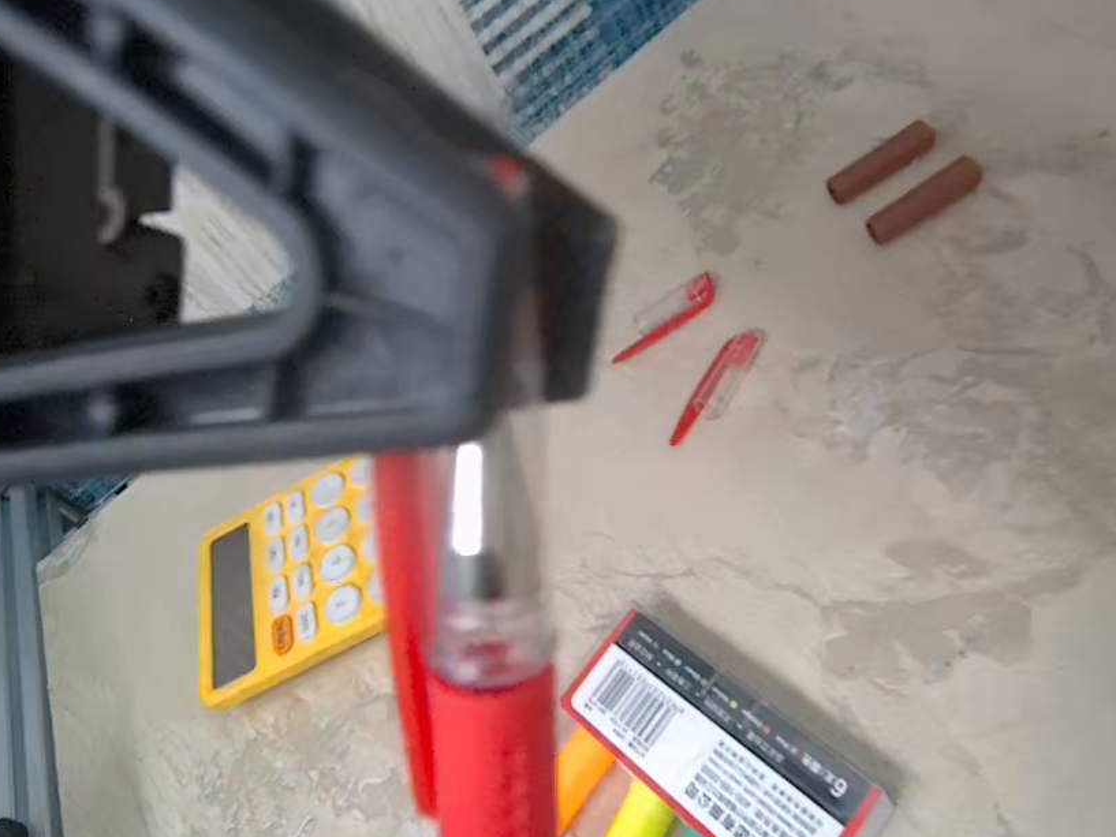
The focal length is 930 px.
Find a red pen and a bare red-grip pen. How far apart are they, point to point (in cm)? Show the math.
Red pen: at (741, 347), depth ≈ 35.6 cm
Bare red-grip pen: at (495, 728), depth ≈ 7.1 cm
Gap in the image plane ≈ 10.3 cm
Depth gap = 35.6 − 7.1 = 28.5 cm
Total distance = √(gap in the image plane² + depth gap²) = √(10.3² + 28.5²) = 30.3 cm
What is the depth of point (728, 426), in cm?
34.4
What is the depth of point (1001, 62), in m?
0.377
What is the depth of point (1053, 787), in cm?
23.8
